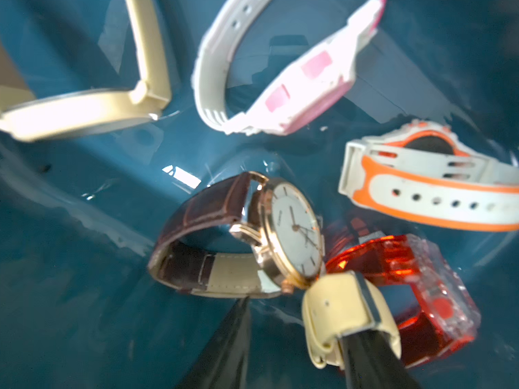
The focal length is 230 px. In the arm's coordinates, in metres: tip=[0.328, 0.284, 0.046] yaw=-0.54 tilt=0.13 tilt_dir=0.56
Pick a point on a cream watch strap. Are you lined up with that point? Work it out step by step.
Cream watch strap: pixel (341, 305)
Spot straight below the gripper: (291, 264)
Error right in the image ≈ 0.013 m
Error up in the image ≈ 0.024 m, ignoring height (the point only appears below the landing spot because of the viewpoint)
Image right, in the arm's axes = (cos(yaw), sin(yaw)) = (cos(-0.54), sin(-0.54)) = (0.858, -0.514)
Image up, in the arm's axes = (-sin(yaw), cos(yaw)) = (0.514, 0.858)
Move = error right × image right + error up × image up = 0.013 × (0.858, -0.514) + 0.024 × (0.514, 0.858) = (0.023, 0.014) m
Target = tip + move = (0.328, 0.284) + (0.023, 0.014) = (0.351, 0.298) m
Length of the move = √(0.023² + 0.014²) = 0.027 m
Lined up (within 0.02 m)? 0.027 ≥ 0.02, so no
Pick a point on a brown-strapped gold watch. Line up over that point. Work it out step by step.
Brown-strapped gold watch: pixel (251, 234)
Spot straight below the gripper: (291, 264)
Error right in the image ≈ -0.014 m
Error up in the image ≈ 0.041 m
Image right, in the arm's axes = (cos(yaw), sin(yaw)) = (cos(-0.54), sin(-0.54)) = (0.858, -0.514)
Image up, in the arm's axes = (-sin(yaw), cos(yaw)) = (0.514, 0.858)
Move = error right × image right + error up × image up = -0.014 × (0.858, -0.514) + 0.041 × (0.514, 0.858) = (0.009, 0.042) m
Target = tip + move = (0.328, 0.284) + (0.009, 0.042) = (0.337, 0.326) m
Length of the move = √(0.009² + 0.042²) = 0.043 m
Lined up already (within 0.02 m)? 0.043 ≥ 0.02, so no
